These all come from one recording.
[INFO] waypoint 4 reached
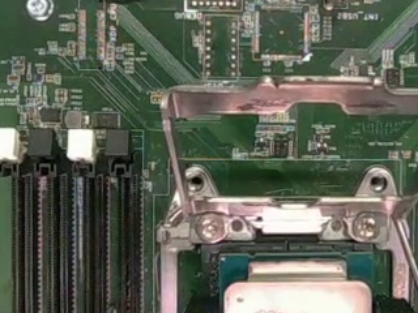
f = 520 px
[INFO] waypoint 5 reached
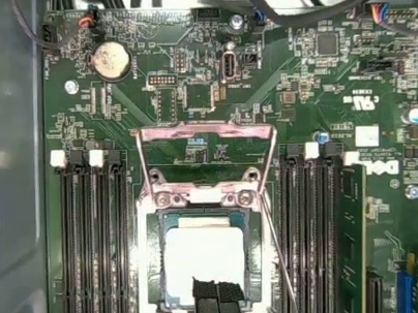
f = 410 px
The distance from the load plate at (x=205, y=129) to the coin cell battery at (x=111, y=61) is 6.5 cm.
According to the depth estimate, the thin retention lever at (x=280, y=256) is 23.9 cm from the camera.
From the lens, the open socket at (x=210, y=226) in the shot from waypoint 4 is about 15.5 cm away.
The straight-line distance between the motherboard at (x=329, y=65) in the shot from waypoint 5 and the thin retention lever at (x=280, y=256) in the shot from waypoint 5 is 11.4 cm.
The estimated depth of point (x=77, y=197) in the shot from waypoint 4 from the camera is 15.9 cm.
